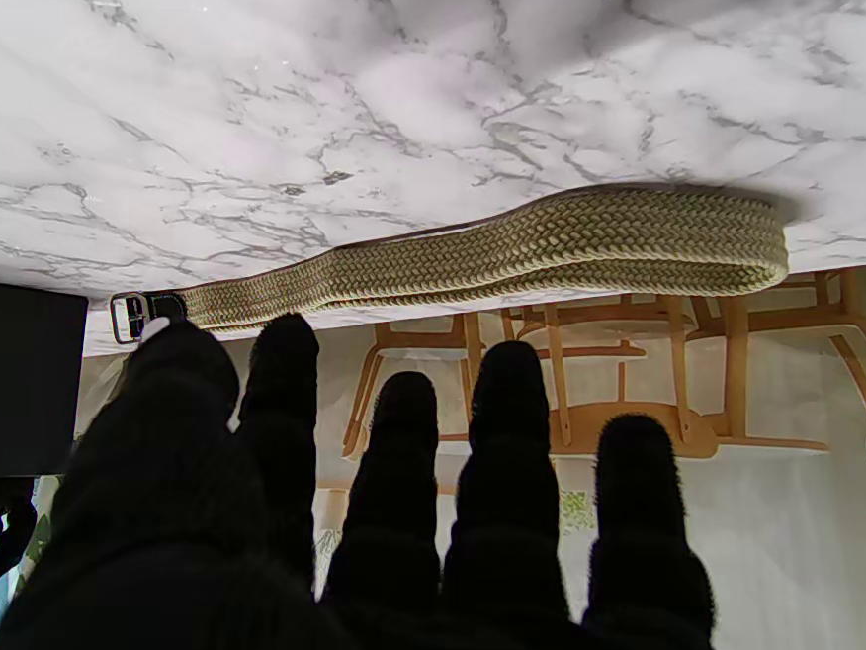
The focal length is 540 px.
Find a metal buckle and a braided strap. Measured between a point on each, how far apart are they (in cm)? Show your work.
Metal buckle: at (132, 299), depth ≈ 43.7 cm
Braided strap: at (599, 236), depth ≈ 23.4 cm
Offset in the image plane ≈ 29.2 cm
Depth offset = 43.7 − 23.4 = 20.3 cm
Distance = √(offset in the image plane² + depth offset²) = √(29.2² + 20.3²) = 35.6 cm
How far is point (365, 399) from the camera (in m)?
0.714
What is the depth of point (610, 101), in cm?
17.7
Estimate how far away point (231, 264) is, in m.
0.358
